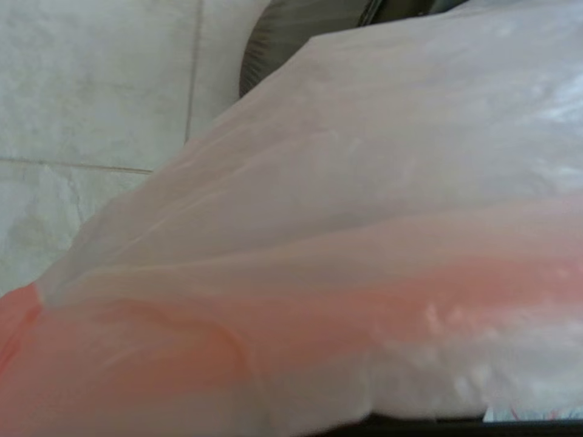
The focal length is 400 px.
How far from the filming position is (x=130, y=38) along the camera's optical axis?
29.2 cm

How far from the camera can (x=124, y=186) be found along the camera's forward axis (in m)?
0.335

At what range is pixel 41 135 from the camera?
0.985 ft

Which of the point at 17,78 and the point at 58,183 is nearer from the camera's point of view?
the point at 17,78

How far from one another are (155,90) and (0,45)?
104mm

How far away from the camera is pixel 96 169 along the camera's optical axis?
1.055 ft

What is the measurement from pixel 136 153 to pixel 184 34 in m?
0.101

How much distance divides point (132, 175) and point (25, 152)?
7.9cm

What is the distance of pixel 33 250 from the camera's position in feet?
1.091

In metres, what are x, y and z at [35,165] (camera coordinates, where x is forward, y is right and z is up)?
(0.307, -0.201, 0.041)

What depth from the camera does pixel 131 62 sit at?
0.299m

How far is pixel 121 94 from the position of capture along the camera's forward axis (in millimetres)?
305

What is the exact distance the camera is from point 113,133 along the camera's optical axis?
0.315 meters

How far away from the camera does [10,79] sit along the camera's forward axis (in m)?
0.280

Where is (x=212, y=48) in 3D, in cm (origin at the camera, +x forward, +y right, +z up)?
(31.1, -6.3, 13.4)

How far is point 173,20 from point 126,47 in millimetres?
41

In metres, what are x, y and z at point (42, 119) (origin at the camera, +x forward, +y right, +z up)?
(0.296, -0.188, 0.075)

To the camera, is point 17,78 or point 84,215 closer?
point 17,78
